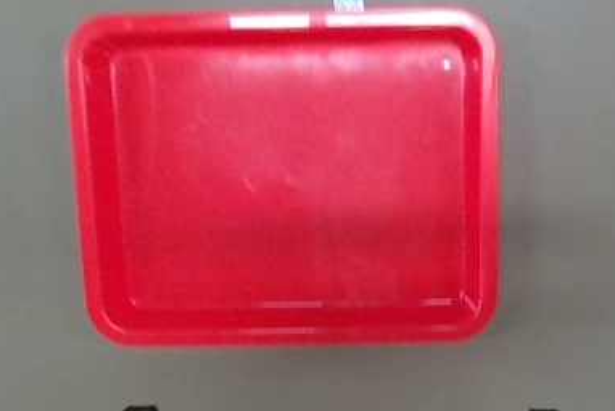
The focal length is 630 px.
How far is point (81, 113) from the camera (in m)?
0.478
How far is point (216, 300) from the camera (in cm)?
53.1
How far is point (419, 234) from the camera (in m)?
0.522
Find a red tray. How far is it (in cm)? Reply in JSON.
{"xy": [288, 170], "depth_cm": 51.4}
